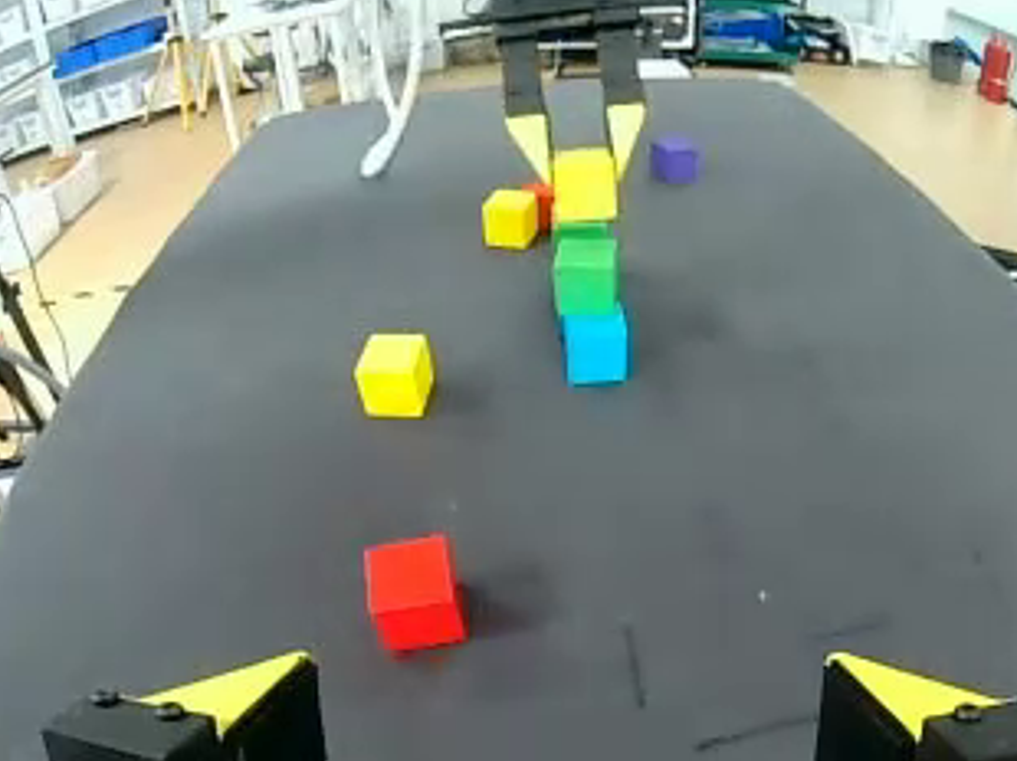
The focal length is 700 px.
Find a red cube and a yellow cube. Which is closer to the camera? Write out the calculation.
Red cube: pixel (411, 585), depth: about 23.4 cm
Yellow cube: pixel (392, 372), depth: about 32.4 cm
Comparison: 23.4 < 32.4
Answer: red cube
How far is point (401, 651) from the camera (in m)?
0.244
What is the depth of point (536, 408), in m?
0.348
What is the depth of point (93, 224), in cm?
245.9
